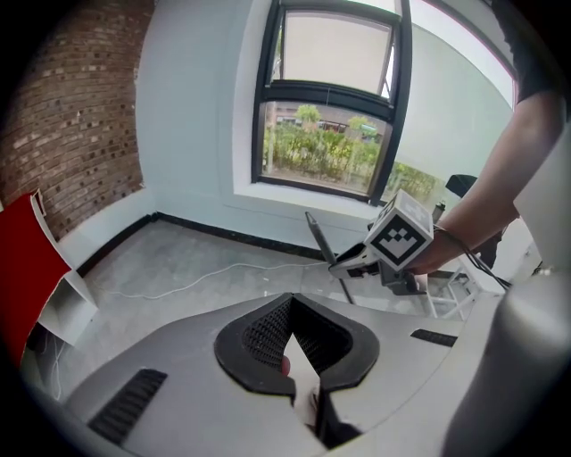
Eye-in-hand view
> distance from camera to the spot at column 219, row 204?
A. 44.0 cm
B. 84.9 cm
B
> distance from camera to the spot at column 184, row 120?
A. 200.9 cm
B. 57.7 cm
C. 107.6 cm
B
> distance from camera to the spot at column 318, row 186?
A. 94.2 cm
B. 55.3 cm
A
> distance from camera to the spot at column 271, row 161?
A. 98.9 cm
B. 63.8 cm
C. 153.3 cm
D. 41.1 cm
A
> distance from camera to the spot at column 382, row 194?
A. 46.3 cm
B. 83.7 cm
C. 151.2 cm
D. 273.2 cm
B
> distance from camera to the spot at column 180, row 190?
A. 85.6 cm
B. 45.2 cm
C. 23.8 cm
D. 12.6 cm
A
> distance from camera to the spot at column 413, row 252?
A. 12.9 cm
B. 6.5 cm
A
